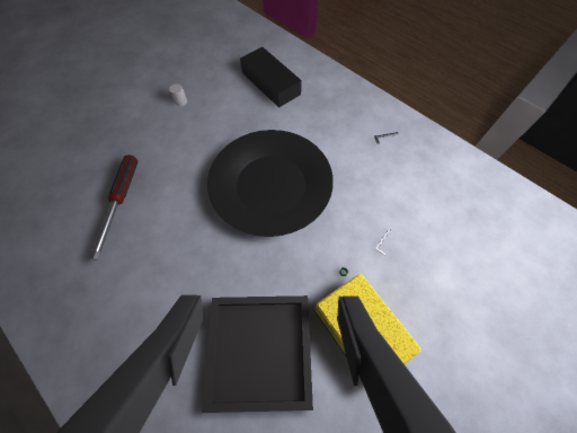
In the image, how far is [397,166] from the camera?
1.459 ft

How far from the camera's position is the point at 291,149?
445 millimetres

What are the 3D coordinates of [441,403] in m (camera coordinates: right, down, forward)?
(0.157, 0.192, 0.316)

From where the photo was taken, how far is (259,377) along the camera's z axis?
1.062 ft

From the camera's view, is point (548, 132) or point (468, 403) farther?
point (548, 132)

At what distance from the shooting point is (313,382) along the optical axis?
0.324 m

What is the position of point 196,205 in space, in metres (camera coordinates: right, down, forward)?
(-0.124, -0.015, 0.416)

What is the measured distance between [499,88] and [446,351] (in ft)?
5.326

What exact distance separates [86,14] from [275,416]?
76.8 centimetres

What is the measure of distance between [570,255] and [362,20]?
175.7 centimetres

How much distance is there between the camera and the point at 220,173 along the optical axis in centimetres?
42.3

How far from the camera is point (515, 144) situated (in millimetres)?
1339

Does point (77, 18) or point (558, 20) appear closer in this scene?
point (77, 18)

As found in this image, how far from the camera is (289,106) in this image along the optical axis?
49.5 centimetres

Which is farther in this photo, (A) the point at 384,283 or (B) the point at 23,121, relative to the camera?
(B) the point at 23,121

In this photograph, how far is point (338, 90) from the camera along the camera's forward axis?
51.1 cm

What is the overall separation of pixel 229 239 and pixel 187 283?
2.86 inches
